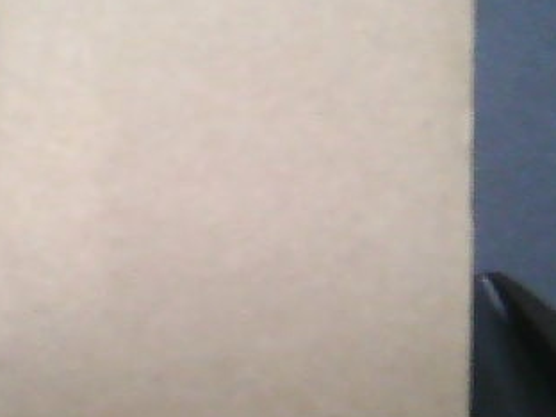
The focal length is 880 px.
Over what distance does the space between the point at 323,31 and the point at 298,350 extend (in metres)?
0.03

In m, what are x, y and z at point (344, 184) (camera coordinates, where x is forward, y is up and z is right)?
(0.082, 0.002, 0.006)

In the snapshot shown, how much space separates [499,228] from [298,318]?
1.458 ft

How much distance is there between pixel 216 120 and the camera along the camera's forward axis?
8.1 centimetres

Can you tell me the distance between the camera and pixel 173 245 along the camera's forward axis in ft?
0.26

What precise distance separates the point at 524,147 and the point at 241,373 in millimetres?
496

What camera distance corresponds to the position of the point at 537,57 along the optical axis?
1.992ft

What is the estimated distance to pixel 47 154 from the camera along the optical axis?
0.263ft

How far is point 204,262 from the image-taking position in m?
0.08

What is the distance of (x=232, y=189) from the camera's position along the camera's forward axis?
8.1 cm

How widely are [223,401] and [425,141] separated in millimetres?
30

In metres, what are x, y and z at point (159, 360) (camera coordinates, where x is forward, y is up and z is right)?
(0.081, -0.014, -0.011)

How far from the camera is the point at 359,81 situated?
8.2 cm

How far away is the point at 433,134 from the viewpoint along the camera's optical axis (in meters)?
0.08

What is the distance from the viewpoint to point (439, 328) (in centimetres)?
8.4

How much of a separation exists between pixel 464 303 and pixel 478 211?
44.0cm

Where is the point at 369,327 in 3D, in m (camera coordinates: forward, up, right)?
(0.083, -0.010, 0.008)

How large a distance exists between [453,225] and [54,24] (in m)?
0.04
